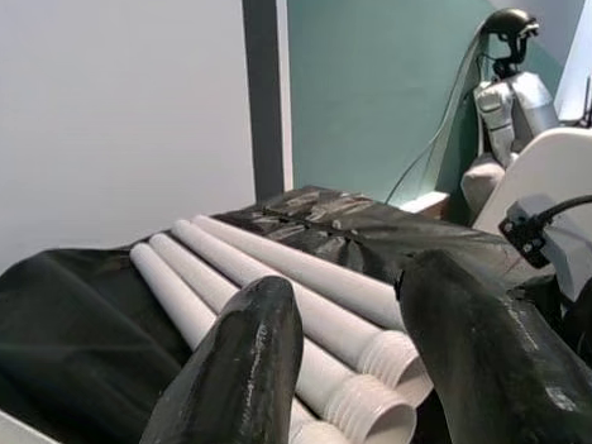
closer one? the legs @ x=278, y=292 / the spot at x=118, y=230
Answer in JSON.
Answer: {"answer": "legs @ x=278, y=292"}
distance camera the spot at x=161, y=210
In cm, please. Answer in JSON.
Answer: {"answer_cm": 64.0}
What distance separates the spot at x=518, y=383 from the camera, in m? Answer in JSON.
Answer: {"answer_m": 0.062}
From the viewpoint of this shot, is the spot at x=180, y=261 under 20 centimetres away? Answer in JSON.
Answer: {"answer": false}
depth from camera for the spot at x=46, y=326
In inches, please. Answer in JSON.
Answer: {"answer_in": 16.5}
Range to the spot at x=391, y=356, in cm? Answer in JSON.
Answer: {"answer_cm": 31.2}
